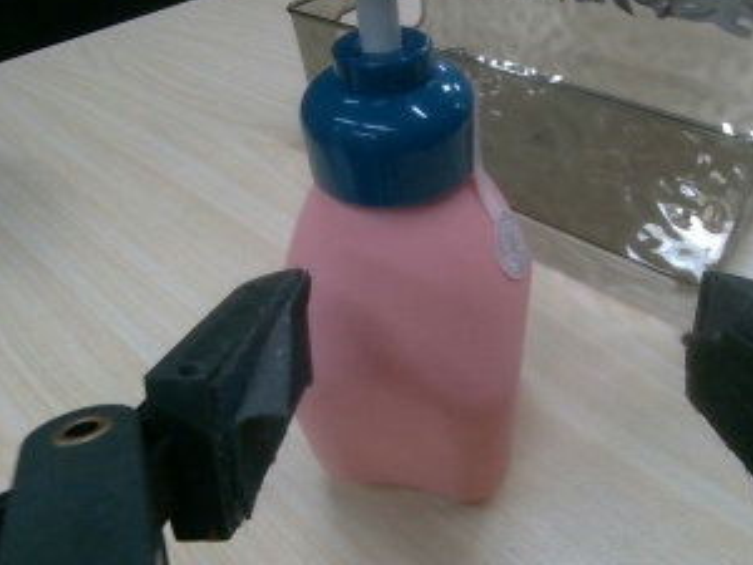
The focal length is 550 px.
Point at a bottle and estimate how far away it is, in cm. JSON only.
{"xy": [410, 249], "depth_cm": 11.9}
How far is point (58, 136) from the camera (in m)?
0.363
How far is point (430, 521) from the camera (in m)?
0.178
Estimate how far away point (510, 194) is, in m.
0.278
